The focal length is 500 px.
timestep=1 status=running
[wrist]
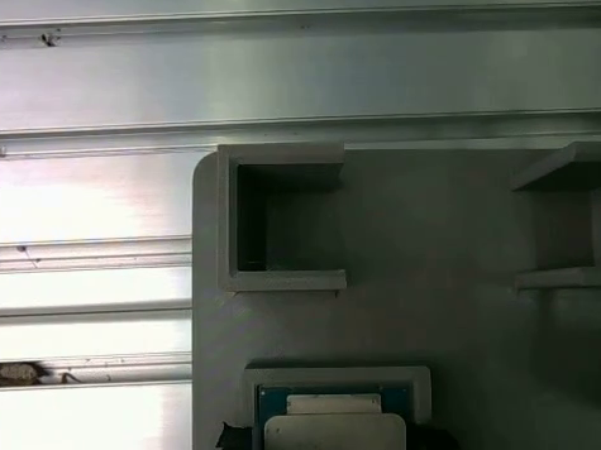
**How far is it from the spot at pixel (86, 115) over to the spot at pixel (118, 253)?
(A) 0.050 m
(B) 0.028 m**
A

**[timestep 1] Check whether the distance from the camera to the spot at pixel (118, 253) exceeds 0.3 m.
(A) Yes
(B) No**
B

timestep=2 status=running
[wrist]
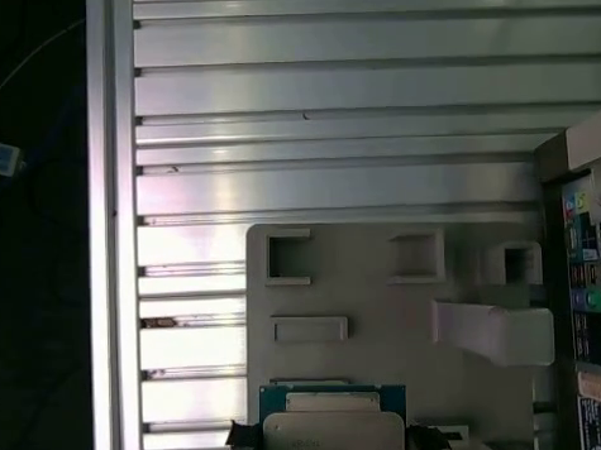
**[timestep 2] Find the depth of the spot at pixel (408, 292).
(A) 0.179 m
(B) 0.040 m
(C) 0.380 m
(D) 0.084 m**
C

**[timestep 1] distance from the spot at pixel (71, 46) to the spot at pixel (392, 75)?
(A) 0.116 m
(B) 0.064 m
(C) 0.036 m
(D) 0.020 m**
A

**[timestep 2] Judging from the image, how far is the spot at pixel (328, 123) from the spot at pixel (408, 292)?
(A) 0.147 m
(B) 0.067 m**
A

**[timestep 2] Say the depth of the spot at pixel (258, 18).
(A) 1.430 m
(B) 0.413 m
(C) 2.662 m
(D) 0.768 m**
B

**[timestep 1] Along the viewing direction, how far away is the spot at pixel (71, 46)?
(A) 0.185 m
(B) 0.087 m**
A

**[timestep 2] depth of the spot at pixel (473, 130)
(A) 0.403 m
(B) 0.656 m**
A

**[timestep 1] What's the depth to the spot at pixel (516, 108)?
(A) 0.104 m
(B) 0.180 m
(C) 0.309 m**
B

